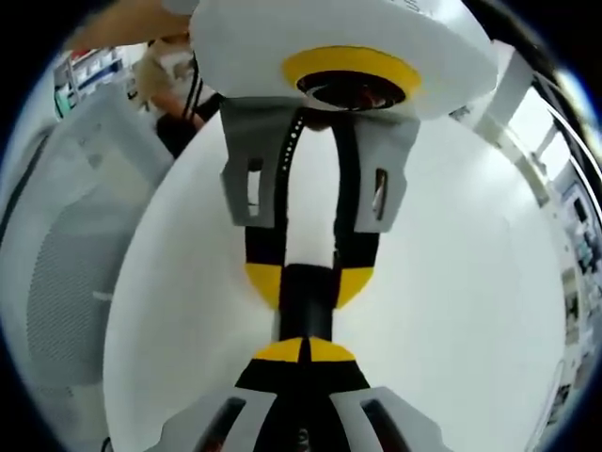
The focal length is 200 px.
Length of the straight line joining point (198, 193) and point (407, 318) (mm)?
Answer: 241 mm.
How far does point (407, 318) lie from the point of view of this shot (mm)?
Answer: 152 mm.
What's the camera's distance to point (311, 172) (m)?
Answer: 0.215 m.
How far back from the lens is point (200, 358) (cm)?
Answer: 12.1 cm.
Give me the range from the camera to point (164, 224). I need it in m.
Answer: 0.167 m.
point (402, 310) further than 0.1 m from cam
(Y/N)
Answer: Y.
